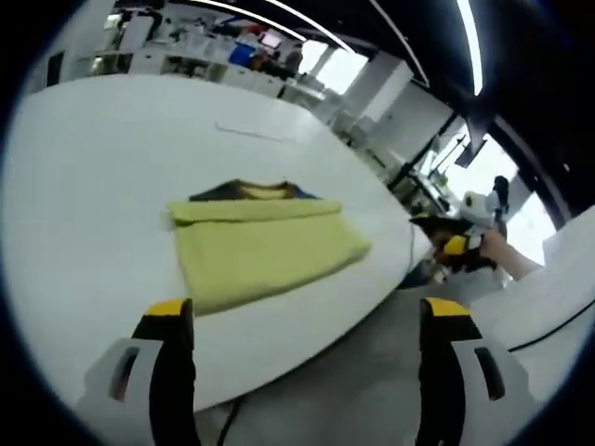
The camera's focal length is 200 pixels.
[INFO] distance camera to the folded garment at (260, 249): 0.3 metres
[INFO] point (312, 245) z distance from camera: 0.4 metres
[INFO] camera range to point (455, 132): 3.3 metres
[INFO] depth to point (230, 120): 0.6 metres
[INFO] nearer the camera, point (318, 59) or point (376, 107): point (376, 107)
